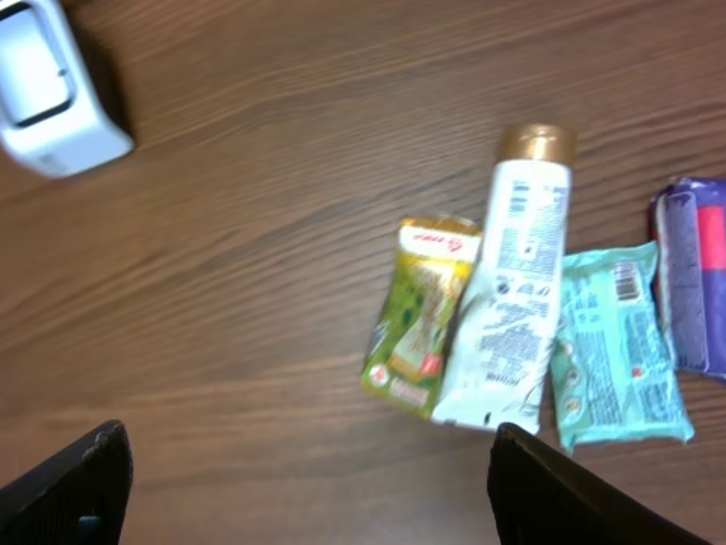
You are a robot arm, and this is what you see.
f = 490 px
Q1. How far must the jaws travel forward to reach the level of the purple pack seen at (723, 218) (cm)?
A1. 20.0cm or so.

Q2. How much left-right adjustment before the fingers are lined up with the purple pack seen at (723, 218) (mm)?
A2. 241mm to the right, approximately.

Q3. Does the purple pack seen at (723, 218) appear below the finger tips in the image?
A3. No.

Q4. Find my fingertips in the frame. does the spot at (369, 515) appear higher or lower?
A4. In the frame, the spot at (369, 515) appears lower than the fingertips.

